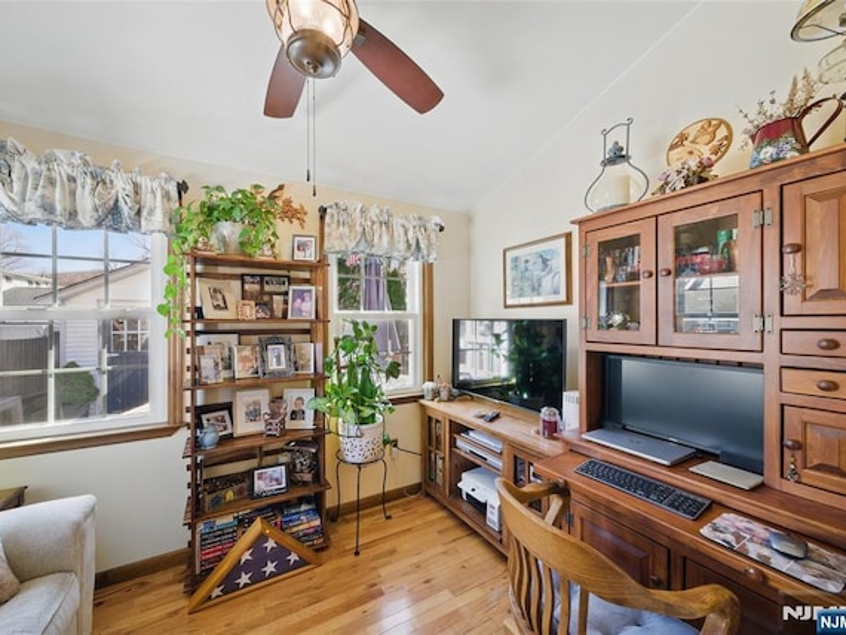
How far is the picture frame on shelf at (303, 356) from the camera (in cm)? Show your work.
Endpoints: (304, 341), (304, 374)
True span ≈ 20.6 cm
Apparent span = 374 - 341 = 33 px
Focal length ≈ 340 px
Depth = focal length × true span / apparent span = 340 × 20.6 / 33 = 212.2 cm
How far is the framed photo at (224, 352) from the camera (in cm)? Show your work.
Endpoints: (220, 333), (220, 380)
True span ≈ 27.9 cm
Apparent span = 380 - 333 = 47 px
Depth = focal length × true span / apparent span = 340 × 27.9 / 47 = 201.8 cm
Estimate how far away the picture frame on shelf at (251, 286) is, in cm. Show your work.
Endpoints: (254, 274), (254, 302)
True span ≈ 17.7 cm
Apparent span = 302 - 274 = 28 px
Depth = focal length × true span / apparent span = 340 × 17.7 / 28 = 214.9 cm
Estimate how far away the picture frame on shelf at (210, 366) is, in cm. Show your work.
Endpoints: (207, 345), (210, 383)
True span ≈ 21.3 cm
Apparent span = √((210 - 207)² + (383 - 345)²) = 38 px
Depth = focal length × true span / apparent span = 340 × 21.3 / 38 = 190.6 cm
